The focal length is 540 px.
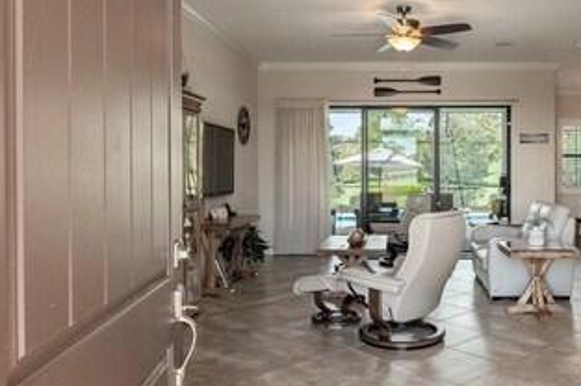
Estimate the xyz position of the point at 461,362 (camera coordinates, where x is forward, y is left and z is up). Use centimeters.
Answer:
(342, -114, -113)

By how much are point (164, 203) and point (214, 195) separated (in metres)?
4.88

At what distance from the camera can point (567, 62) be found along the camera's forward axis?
23.4 ft

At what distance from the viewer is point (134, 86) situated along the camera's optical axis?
118cm

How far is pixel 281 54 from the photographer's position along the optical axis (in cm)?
753

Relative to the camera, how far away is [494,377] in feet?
10.3

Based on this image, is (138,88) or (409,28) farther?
(409,28)

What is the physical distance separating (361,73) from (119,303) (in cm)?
735

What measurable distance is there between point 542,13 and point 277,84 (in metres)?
4.18

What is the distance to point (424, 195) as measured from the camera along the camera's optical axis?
7.52m

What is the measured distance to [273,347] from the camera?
13.1 feet

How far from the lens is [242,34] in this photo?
6.56 metres

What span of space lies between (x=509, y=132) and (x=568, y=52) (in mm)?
1574

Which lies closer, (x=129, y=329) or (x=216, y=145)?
(x=129, y=329)

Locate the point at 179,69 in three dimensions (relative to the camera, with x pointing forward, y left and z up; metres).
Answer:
(1.56, 0.29, 0.34)

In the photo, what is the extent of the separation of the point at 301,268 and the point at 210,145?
2.08 m

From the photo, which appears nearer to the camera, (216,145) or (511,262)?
(511,262)

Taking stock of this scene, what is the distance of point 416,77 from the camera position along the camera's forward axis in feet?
25.7

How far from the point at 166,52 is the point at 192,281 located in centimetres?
455

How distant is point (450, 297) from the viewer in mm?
5199

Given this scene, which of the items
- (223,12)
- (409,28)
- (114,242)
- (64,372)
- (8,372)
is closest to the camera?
(8,372)

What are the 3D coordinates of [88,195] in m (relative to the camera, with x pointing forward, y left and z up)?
(0.96, 0.31, 0.00)

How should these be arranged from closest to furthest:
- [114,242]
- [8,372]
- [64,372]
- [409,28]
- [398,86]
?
[8,372] → [64,372] → [114,242] → [409,28] → [398,86]
